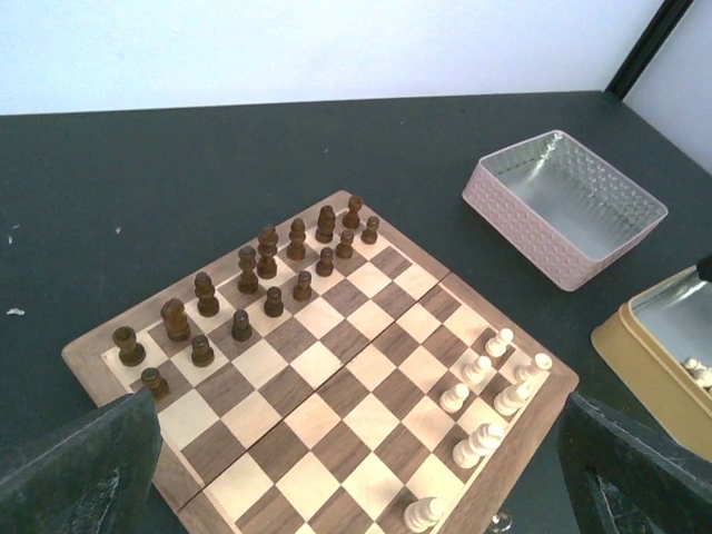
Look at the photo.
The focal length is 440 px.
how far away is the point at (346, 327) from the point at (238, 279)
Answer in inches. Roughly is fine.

It comes to 4 in.

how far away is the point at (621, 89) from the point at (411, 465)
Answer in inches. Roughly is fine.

It comes to 33 in.

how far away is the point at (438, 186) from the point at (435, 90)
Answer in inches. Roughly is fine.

It comes to 10 in.

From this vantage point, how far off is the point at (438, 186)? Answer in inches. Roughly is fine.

21 in or so.

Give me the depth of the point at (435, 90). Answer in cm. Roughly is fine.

It's roughly 69 cm from the lens.

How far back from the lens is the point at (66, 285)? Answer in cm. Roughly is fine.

I'd say 36 cm.

